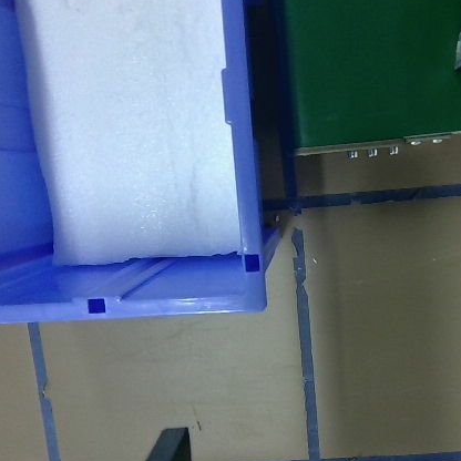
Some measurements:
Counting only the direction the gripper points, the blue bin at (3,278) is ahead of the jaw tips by 0.198 m.
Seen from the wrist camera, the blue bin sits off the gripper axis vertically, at 0.017 m up.
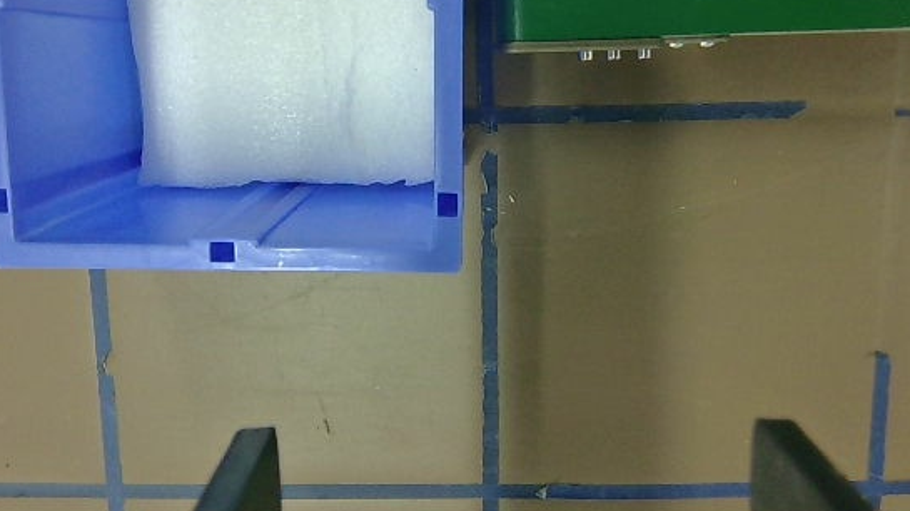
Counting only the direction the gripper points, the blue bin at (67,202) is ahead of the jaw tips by 0.211 m.
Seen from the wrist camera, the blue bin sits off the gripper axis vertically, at 0.015 m up.
